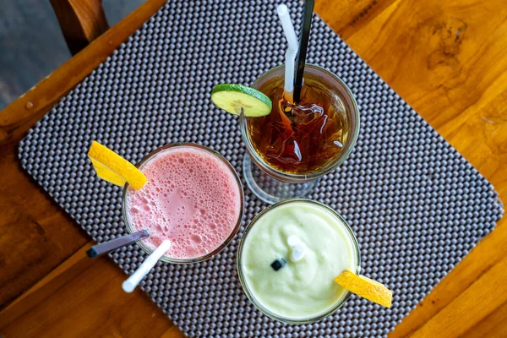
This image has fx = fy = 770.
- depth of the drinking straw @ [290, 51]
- Approx. 0.458 meters
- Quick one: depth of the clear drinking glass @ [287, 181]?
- Approx. 0.512 meters
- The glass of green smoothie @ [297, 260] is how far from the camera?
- Approx. 0.515 meters
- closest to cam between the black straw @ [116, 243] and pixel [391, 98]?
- The black straw @ [116, 243]
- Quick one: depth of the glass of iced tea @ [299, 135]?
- Approx. 0.529 meters
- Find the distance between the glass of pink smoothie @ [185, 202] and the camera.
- Approx. 0.526 meters
